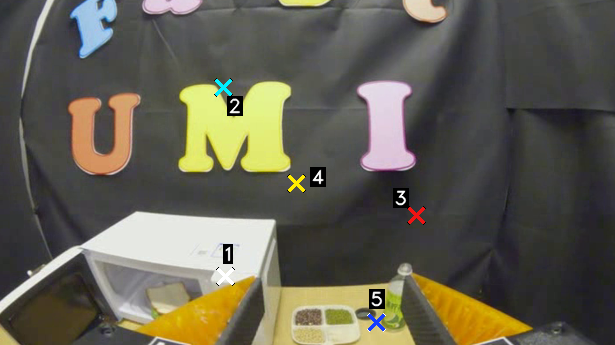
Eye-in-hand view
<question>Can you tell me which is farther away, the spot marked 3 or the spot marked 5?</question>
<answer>The spot marked 3.</answer>
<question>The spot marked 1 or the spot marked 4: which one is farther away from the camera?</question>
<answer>The spot marked 4.</answer>
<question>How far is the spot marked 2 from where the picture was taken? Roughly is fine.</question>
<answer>~803 mm.</answer>
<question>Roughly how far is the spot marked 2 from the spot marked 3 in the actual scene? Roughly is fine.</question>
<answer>~764 mm.</answer>
